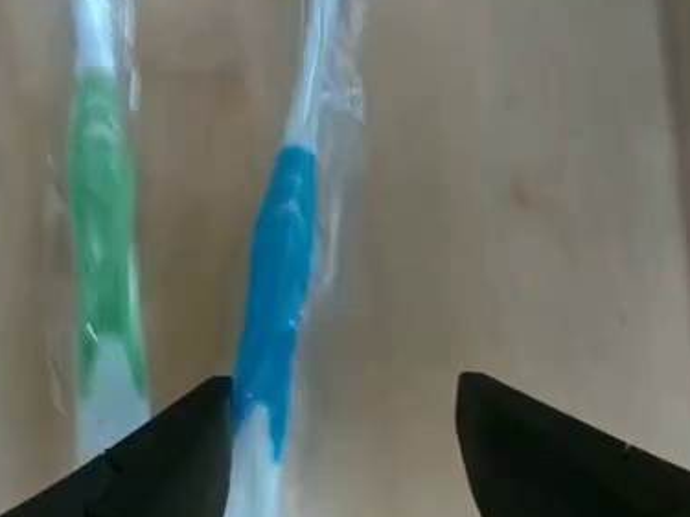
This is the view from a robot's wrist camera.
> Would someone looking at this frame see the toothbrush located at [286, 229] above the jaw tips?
Yes.
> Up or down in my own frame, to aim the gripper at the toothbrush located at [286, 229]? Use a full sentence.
In the tool frame, pointing straight at the toothbrush located at [286, 229] requires the gripper to move up.
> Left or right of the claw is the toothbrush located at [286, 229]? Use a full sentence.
To center on the toothbrush located at [286, 229], the arm must translate left.
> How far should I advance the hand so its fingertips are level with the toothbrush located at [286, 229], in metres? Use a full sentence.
The remaining forward travel before the fingers are even with the toothbrush located at [286, 229] is 0.019 m.
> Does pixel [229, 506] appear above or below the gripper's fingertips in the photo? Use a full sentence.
Pixel [229, 506] appears below the gripper's fingertips in the photo.
